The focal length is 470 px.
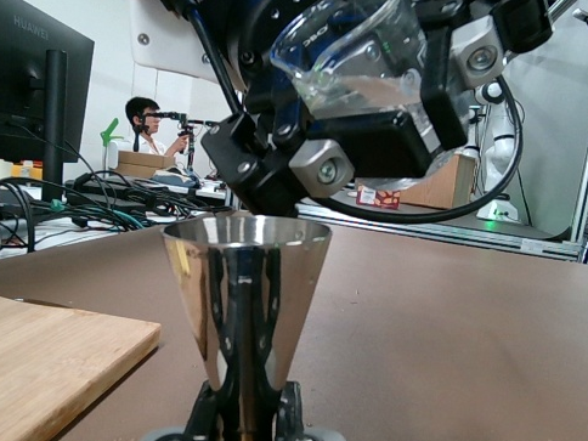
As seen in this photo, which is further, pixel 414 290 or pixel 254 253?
pixel 414 290

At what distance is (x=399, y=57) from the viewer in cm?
17.8

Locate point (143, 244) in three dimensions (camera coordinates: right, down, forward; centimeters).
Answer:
(-25.2, 4.1, 78.3)

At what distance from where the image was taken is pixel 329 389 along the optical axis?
35.3cm

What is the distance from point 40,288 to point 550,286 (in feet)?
2.79

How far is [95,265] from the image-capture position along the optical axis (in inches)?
23.98

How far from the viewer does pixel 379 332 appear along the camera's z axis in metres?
0.50

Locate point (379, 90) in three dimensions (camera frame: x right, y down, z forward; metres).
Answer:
(0.033, -0.050, 0.183)

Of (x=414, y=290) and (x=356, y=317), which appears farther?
(x=414, y=290)

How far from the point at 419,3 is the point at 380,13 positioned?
61mm

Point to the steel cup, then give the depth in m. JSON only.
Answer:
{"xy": [247, 298], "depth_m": 0.111}

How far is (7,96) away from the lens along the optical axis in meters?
0.91

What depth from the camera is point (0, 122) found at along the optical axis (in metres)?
0.91

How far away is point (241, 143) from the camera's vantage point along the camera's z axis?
0.21 meters

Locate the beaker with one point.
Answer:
(362, 55)

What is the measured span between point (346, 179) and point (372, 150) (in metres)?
0.02

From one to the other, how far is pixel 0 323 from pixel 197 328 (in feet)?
0.99

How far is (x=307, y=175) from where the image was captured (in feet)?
0.63

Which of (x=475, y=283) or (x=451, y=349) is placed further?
(x=475, y=283)
